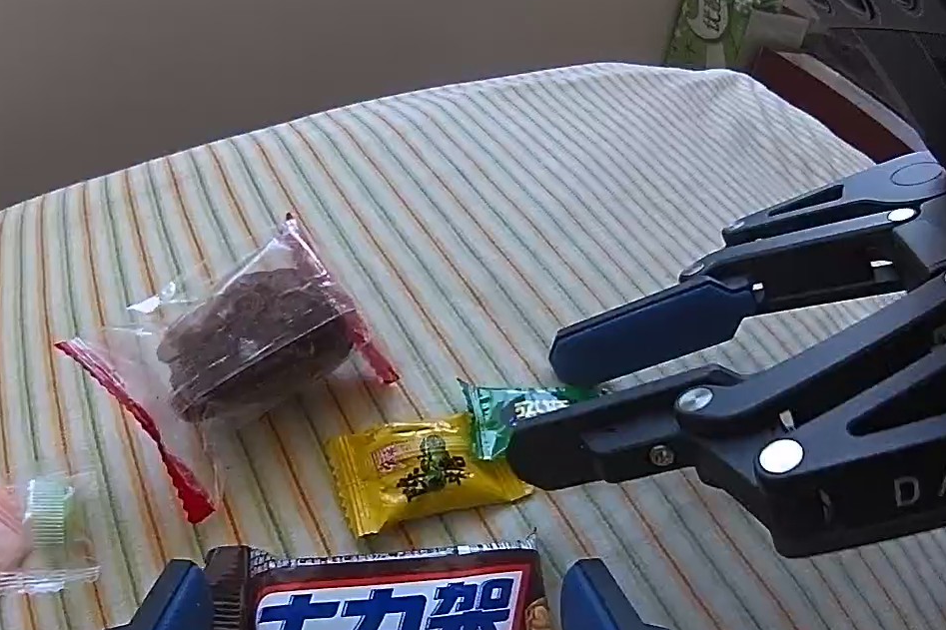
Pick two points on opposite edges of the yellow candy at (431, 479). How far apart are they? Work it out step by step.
True span ≈ 2.4 cm
Edges: (418, 421), (439, 512)
Span in the image = √((439 − 418)² + (512 − 421)²) = 93 px
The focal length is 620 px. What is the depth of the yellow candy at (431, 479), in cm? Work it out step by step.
Distance = focal length × true span ÷ span in the image = 620 × 2.4 ÷ 93 = 16.0 cm
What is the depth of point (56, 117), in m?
0.452
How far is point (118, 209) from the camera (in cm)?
21.8
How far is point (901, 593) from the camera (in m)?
0.131
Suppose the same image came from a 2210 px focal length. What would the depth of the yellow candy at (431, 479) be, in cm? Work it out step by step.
Distance = focal length × true span ÷ span in the image = 2210 × 2.4 ÷ 93 = 57.0 cm
